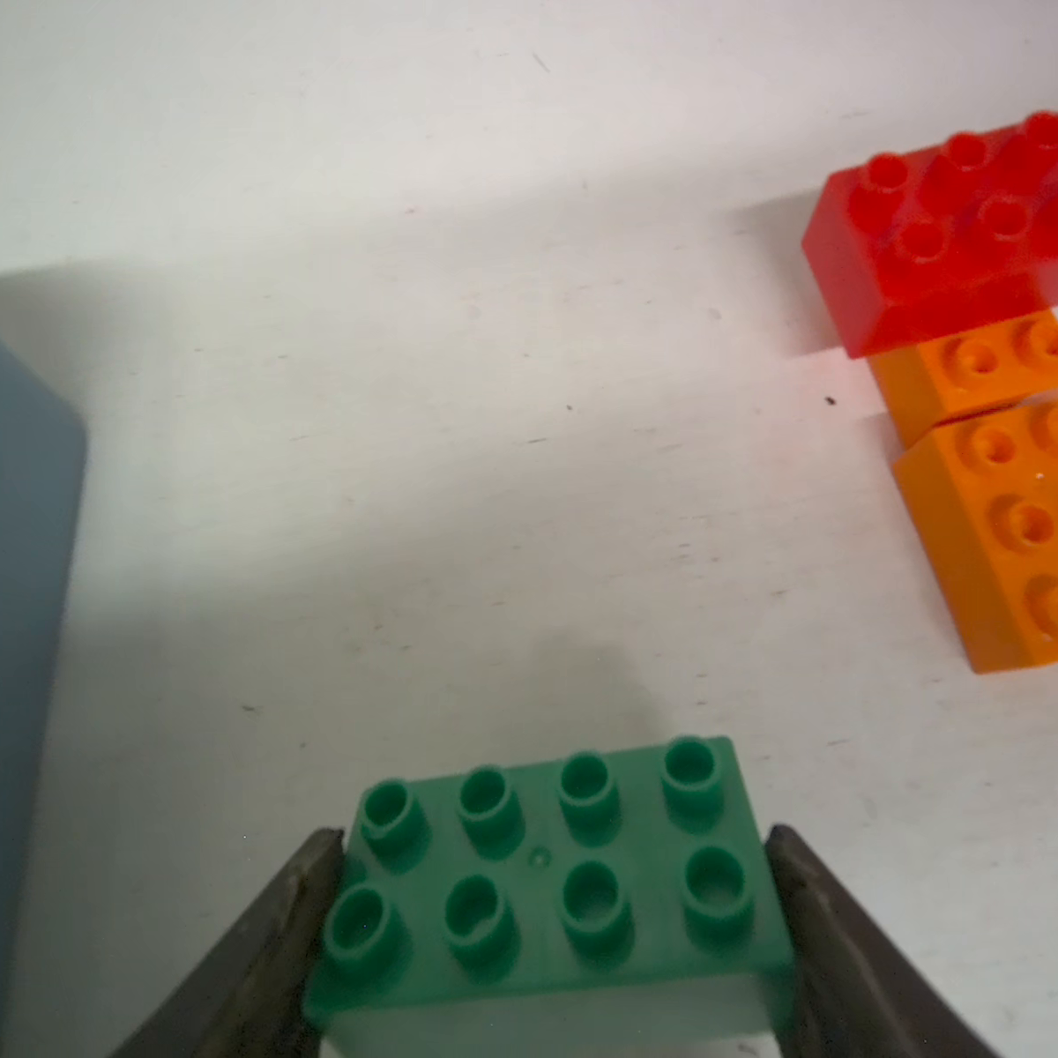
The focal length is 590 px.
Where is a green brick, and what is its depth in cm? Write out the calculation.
Location: (581, 853)
Edges: (322, 936), (772, 878)
Apparent span = sqrt((772 - 322)^2 + (936 - 878)^2) = 454 px
Real span ≈ 5.5 cm
Depth = focal length * real span / apparent span = 590 * 5.5 / 454 = 7.1 cm
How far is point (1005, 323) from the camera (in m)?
0.132
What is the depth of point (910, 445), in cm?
14.2
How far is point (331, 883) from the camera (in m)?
0.081
